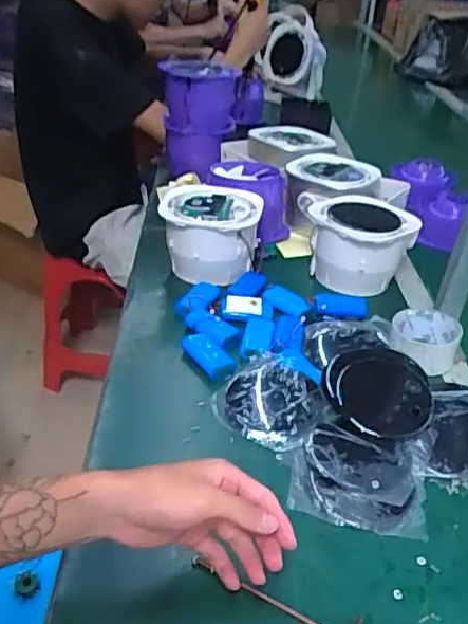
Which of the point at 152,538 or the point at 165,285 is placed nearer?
the point at 152,538

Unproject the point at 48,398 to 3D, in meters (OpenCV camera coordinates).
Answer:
(-0.567, 0.264, 1.827)

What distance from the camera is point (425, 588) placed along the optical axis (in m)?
0.468

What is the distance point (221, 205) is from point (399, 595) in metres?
0.576

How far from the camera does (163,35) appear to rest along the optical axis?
88.00 inches

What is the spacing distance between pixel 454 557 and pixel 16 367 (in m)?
1.697

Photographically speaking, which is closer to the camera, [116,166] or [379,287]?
[379,287]

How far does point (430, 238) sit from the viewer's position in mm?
1084

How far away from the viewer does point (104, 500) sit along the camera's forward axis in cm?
40.6

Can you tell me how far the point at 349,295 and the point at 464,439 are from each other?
31.7 centimetres

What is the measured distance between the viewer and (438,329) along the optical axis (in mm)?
761

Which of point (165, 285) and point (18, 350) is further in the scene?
point (18, 350)

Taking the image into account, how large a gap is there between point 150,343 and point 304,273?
31.3 cm

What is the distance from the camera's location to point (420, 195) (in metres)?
1.112

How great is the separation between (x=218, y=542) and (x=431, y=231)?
79.9 centimetres

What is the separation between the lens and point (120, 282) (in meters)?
1.505

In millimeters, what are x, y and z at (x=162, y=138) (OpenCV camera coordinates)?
(-148, -356, 1302)

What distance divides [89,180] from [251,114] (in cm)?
50.7

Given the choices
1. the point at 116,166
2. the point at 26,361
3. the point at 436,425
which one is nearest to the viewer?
the point at 436,425

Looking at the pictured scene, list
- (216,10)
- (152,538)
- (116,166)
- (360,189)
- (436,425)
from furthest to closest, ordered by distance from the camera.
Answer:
(216,10), (116,166), (360,189), (436,425), (152,538)

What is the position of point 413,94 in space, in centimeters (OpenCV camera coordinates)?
(75.9, -90.6, 264.0)

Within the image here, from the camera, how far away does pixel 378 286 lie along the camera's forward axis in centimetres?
88.1

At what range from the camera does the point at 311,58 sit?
183.5 centimetres
